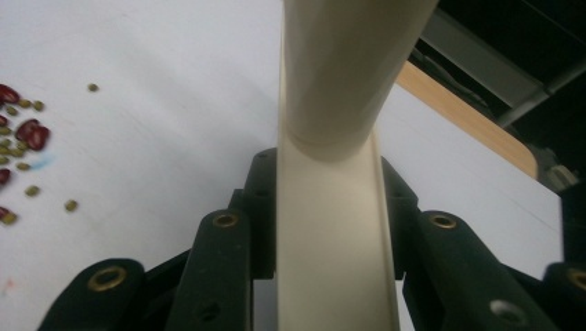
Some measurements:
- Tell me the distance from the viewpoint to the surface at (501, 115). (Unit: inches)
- Roughly 56.2 inches.
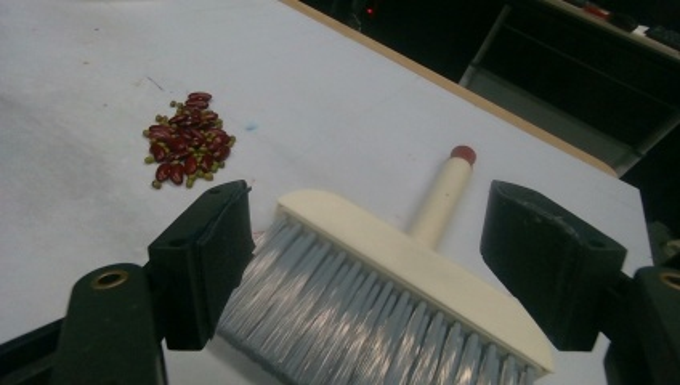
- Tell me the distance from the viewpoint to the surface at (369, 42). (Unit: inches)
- Roughly 21.5 inches.
